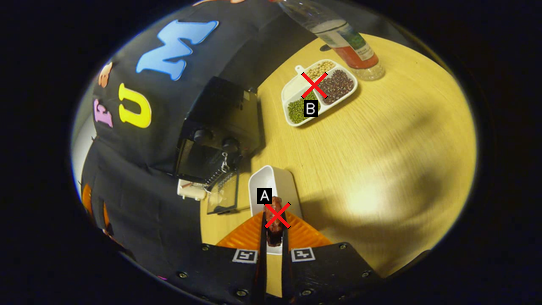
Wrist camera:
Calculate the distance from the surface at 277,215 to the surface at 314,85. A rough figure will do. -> 24 centimeters.
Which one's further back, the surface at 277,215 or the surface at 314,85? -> The surface at 314,85.
